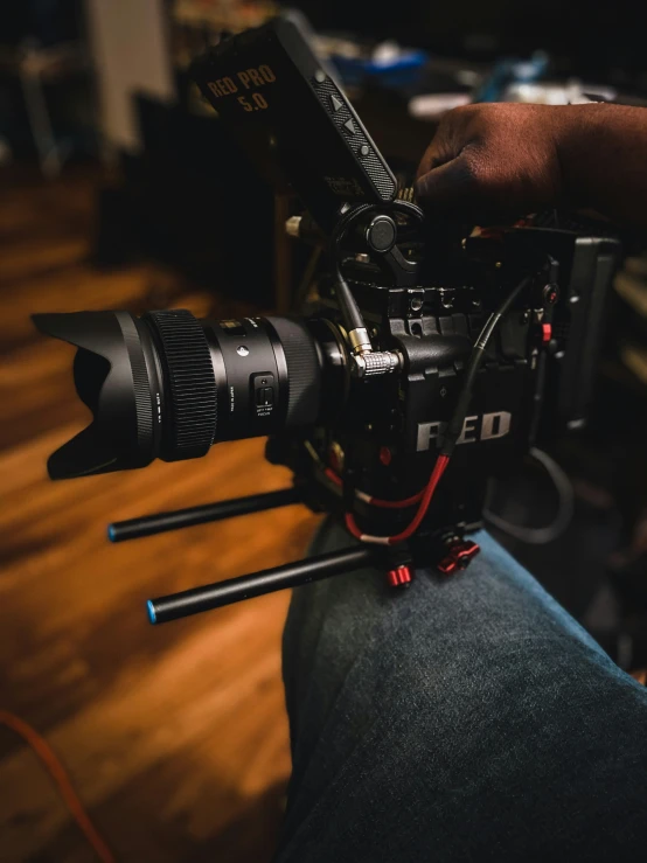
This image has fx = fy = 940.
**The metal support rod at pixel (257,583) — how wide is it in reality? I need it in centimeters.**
1.2 cm.

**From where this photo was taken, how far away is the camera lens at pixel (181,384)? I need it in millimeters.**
515 mm.

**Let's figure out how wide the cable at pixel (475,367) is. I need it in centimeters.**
0.6 cm.

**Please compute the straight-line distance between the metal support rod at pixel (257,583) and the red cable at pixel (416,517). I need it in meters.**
0.105 m.

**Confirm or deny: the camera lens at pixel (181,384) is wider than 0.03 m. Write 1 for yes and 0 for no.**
1

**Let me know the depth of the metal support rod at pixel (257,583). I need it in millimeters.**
526 mm.

